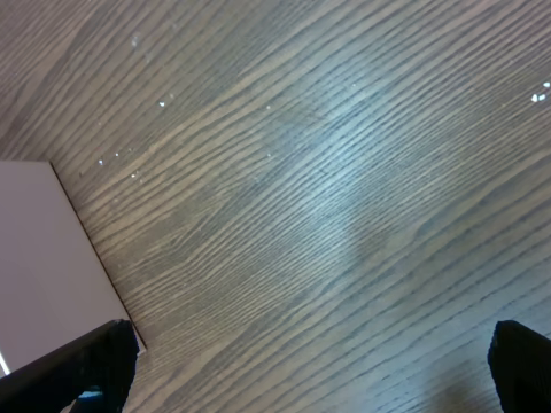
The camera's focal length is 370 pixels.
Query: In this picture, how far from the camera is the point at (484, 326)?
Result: It's 23.9cm away.
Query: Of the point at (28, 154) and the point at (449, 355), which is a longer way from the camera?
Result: The point at (28, 154) is further.
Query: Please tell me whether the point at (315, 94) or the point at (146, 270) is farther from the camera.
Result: Farther: the point at (146, 270)
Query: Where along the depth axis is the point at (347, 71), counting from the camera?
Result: Maybe 25.5cm.
